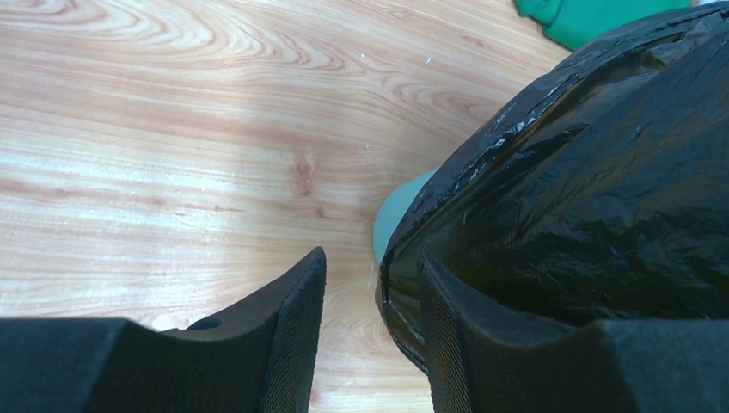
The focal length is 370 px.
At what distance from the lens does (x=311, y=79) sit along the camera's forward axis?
0.299 m

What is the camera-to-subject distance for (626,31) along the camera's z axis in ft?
0.469

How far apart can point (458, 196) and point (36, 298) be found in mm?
261

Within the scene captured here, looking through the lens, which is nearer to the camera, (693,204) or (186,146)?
(693,204)

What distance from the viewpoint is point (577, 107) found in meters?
0.130

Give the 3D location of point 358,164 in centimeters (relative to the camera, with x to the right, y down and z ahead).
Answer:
(-1.0, -3.8, 31.0)

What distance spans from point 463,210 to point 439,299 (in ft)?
0.211

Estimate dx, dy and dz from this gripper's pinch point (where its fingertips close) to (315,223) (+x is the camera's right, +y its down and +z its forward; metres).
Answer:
(-0.044, -0.008, 0.144)

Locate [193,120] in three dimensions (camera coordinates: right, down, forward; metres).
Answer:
(-0.127, -0.065, 0.265)

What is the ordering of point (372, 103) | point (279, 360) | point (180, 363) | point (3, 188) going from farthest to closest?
1. point (372, 103)
2. point (3, 188)
3. point (279, 360)
4. point (180, 363)

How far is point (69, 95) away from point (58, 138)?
29mm

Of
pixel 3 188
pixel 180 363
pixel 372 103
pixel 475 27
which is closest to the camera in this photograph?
pixel 180 363

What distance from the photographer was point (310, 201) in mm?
293

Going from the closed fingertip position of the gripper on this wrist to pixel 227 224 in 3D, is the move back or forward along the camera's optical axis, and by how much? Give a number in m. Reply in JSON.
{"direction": "forward", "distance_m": 0.121}

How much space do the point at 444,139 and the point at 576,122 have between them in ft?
0.719

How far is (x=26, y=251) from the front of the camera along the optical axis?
22.6 cm

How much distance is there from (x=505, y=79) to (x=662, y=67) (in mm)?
275

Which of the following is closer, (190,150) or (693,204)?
(693,204)

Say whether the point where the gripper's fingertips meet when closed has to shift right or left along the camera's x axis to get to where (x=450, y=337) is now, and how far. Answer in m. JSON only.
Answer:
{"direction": "right", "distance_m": 0.018}

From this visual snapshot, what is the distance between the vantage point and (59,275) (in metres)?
0.232

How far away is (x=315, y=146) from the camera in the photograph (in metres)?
0.297

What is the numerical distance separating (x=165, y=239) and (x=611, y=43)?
0.274 m

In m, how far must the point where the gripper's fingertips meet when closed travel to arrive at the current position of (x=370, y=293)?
0.166

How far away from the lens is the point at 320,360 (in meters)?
0.289

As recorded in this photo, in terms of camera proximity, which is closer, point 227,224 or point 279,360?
point 279,360

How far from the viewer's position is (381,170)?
317 millimetres

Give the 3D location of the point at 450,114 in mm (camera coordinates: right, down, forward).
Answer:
(74, -89, 346)
